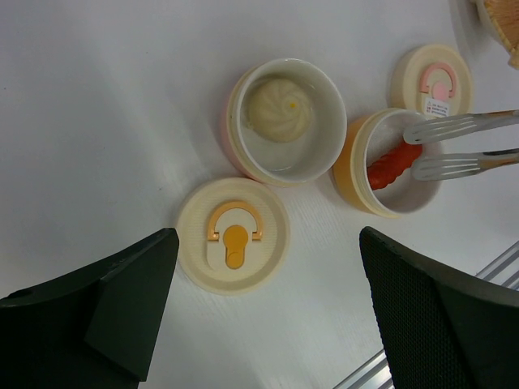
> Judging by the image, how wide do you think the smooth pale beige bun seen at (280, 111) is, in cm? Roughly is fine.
6 centimeters
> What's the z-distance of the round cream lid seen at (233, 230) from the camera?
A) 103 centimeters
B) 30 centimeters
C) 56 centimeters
B
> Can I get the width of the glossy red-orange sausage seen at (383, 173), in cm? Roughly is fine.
3 centimeters
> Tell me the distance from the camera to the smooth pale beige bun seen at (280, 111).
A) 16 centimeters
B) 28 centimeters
B
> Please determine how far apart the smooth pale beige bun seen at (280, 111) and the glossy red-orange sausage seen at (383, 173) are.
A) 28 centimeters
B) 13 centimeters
B
